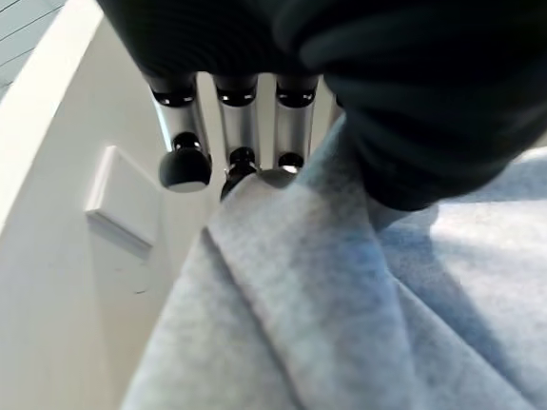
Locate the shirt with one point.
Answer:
(353,313)

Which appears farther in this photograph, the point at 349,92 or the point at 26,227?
the point at 26,227

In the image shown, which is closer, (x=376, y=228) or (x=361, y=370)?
(x=361, y=370)

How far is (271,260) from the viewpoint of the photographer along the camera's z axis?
3.06 inches

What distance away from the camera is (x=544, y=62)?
1.83 inches

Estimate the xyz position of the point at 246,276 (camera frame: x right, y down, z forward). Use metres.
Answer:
(-0.007, 0.018, 0.074)

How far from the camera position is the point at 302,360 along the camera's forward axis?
63 millimetres

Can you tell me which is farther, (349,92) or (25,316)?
(25,316)

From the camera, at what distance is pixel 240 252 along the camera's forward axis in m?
0.079

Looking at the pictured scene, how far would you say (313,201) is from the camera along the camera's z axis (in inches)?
3.40

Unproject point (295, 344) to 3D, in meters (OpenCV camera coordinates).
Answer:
(0.005, 0.032, 0.065)

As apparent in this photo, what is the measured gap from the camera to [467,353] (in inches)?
3.16

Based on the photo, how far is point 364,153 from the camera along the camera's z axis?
0.258 feet

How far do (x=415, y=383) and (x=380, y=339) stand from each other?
1.8 centimetres

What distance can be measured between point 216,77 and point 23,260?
158 mm

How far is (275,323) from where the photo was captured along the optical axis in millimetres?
68

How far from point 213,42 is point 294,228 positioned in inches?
1.98

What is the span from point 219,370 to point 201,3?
2.97 inches
